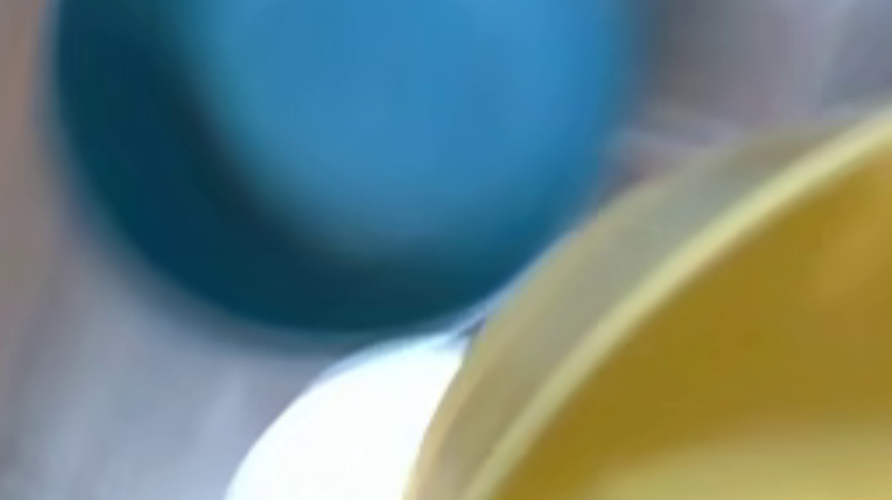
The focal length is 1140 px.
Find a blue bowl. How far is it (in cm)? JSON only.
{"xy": [341, 36], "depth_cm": 37.1}
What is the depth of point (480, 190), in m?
0.365
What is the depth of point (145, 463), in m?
0.422
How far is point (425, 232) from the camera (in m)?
0.368
